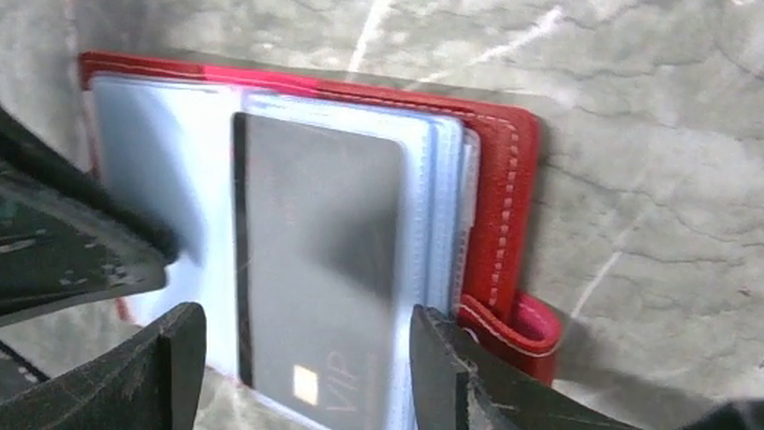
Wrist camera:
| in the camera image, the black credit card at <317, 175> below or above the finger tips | above |
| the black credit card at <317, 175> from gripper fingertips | 37 millimetres |
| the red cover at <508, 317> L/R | right |
